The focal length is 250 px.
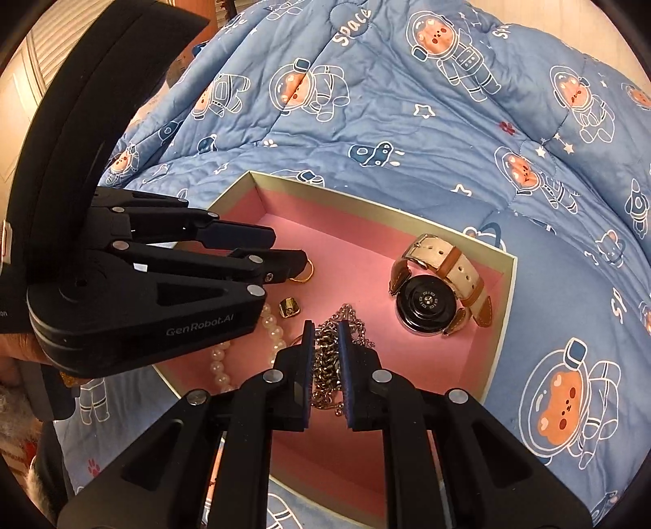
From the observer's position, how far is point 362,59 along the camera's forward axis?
0.761ft

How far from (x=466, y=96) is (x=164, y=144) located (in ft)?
1.522

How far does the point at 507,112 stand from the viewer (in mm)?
200

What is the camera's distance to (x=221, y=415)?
6.0 centimetres

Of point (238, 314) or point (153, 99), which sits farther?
point (153, 99)

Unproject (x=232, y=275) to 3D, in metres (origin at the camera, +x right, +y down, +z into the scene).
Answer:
(-0.038, 0.005, 0.099)

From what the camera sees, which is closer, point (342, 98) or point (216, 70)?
point (342, 98)

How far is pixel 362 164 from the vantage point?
0.825 feet

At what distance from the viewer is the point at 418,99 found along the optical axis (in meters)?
0.244

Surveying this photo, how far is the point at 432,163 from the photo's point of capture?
0.229 meters

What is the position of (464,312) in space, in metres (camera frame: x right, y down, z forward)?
(0.083, 0.030, 0.130)

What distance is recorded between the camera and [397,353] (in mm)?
138

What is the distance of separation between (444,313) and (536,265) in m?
0.083

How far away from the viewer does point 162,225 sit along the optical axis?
11.5 centimetres

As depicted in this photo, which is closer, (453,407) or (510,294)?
(453,407)

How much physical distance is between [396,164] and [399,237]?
0.426ft

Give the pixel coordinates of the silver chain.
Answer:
(326, 358)

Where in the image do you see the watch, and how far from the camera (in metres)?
(427, 301), 0.143 metres
